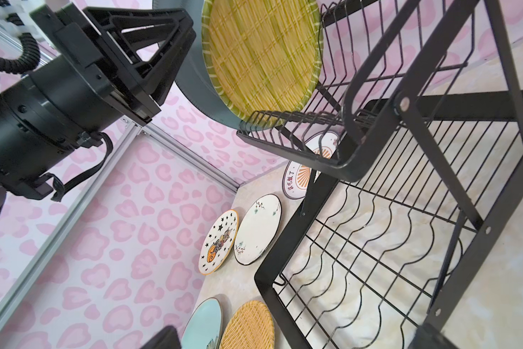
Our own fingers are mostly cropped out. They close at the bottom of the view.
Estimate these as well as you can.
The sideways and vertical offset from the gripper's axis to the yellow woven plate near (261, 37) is four centimetres to the left and thirteen centimetres up.
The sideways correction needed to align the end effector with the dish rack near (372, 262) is twelve centimetres to the right.
